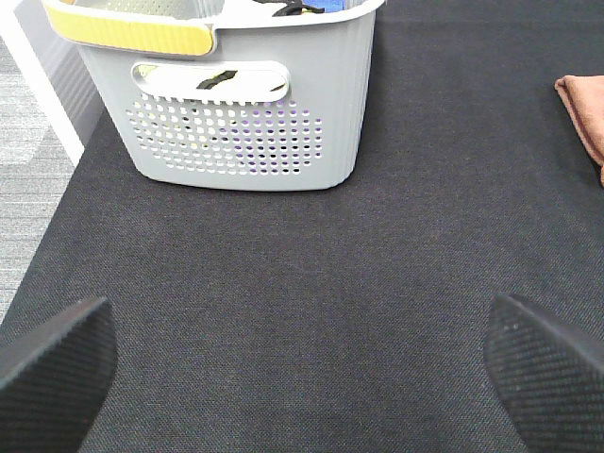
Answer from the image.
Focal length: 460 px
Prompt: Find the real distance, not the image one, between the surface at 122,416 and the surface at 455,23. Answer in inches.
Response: About 23.8 inches.

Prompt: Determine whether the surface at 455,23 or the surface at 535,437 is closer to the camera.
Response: The surface at 535,437 is closer.

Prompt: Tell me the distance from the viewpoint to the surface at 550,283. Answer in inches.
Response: Around 15.0 inches.

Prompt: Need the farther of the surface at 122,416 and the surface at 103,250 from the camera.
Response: The surface at 103,250 lies farther out.

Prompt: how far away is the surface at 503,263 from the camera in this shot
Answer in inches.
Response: I'd estimate 15.5 inches.

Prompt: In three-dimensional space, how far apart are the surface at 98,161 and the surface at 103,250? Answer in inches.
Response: It's about 4.7 inches.

